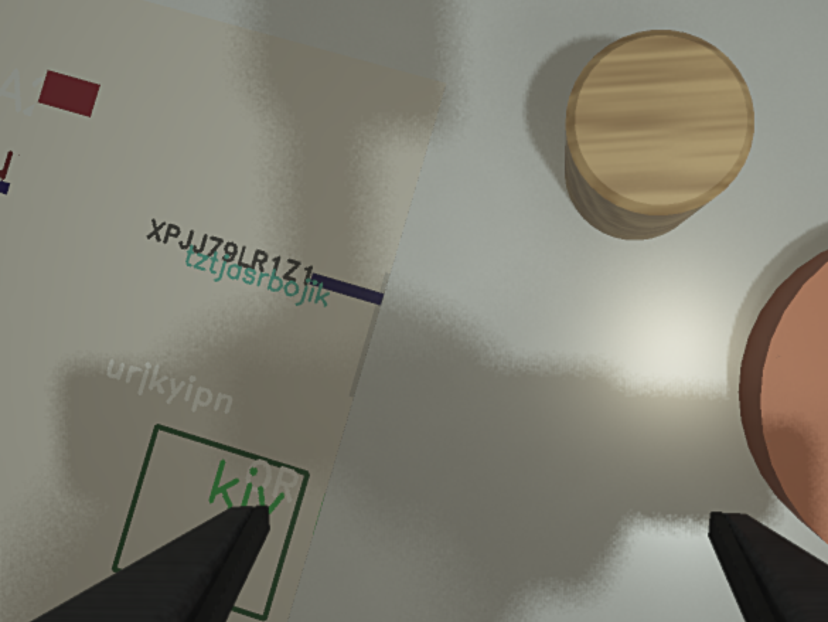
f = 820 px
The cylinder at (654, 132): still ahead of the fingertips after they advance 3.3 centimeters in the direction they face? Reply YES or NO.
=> NO
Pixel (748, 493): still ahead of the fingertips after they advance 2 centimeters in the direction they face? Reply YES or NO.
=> YES
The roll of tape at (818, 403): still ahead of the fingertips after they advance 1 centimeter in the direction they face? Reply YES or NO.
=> YES
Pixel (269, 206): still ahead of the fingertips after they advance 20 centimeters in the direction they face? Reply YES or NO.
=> NO
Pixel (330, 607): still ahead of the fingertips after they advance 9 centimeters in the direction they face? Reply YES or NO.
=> NO
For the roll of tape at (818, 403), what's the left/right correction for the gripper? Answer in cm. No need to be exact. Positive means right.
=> +6
